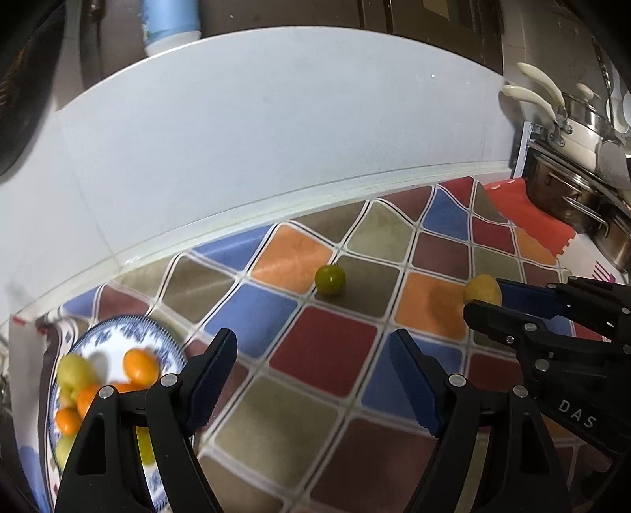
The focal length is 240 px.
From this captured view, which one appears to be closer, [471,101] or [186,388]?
[186,388]

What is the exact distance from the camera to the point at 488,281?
11.9 cm

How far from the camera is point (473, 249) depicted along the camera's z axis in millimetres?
252

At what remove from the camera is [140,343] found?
18.4 cm

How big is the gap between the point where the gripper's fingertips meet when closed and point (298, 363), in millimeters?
60

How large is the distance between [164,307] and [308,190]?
207 mm

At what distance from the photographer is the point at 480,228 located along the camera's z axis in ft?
0.920

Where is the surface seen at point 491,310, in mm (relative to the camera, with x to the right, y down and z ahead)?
(96, 23, 103)

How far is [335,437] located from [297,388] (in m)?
0.046

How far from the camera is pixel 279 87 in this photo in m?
0.182

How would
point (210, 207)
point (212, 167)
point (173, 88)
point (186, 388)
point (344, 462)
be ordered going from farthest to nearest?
point (210, 207) > point (212, 167) > point (173, 88) > point (344, 462) > point (186, 388)

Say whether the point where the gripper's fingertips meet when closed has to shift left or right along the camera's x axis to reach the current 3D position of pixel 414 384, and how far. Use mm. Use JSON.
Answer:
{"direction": "right", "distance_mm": 39}

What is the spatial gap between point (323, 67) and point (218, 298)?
25.8cm

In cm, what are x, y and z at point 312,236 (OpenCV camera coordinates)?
(0.0, -3.3, 25.4)

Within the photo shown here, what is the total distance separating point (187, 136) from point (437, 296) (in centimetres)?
28.0

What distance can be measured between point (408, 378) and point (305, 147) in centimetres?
23.0

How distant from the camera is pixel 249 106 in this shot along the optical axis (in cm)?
18.5

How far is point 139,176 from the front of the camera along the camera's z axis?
18.0 centimetres

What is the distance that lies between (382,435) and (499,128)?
52.2 centimetres

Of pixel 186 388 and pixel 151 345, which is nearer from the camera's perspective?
pixel 186 388

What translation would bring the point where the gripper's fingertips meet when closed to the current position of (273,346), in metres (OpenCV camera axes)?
(-0.031, 0.029, 0.058)

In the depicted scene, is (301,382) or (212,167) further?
(212,167)

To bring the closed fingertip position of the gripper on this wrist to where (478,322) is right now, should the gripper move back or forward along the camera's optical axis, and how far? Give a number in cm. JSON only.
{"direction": "back", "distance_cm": 1.9}

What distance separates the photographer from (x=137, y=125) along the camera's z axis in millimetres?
149

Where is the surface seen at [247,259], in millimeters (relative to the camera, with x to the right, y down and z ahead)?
(-68, -8, 243)

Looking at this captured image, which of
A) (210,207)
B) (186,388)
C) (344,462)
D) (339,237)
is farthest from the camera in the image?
(339,237)

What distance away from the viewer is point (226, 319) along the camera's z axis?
0.696 ft
